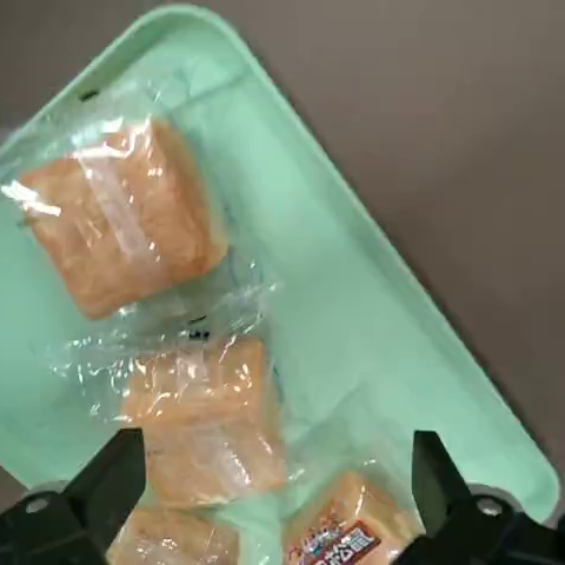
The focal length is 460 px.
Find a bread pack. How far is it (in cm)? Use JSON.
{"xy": [119, 214], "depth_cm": 20.0}
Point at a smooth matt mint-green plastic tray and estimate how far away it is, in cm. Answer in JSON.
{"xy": [354, 320], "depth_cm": 26.8}
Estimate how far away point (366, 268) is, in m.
0.26
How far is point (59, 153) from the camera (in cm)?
19.9
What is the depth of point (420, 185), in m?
0.25
